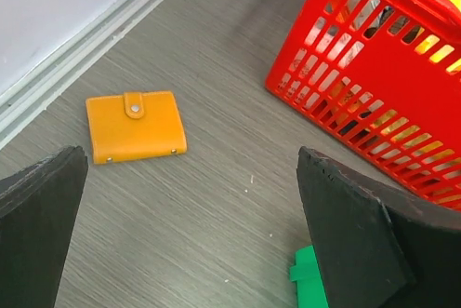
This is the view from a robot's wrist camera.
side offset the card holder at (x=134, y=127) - left by 0.066 meters
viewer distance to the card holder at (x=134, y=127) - 0.400 meters
